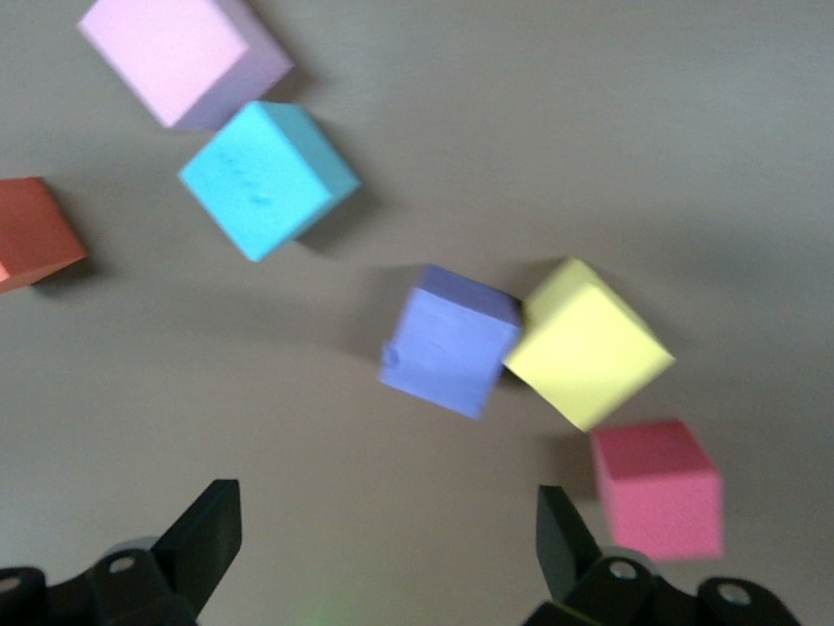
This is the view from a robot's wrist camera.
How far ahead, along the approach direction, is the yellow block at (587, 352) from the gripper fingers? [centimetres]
About 11.0 cm.
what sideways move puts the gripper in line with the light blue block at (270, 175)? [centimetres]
6.7 cm to the left.
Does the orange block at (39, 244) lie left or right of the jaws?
Left.
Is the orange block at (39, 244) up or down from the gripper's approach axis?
Up.
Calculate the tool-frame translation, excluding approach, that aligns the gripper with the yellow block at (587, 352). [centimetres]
9.9 cm to the right and 3.4 cm up.
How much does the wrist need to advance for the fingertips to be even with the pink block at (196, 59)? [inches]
About 3.7 in.
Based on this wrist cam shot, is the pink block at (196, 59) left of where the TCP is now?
Yes.
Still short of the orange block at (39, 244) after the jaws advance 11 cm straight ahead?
Yes.
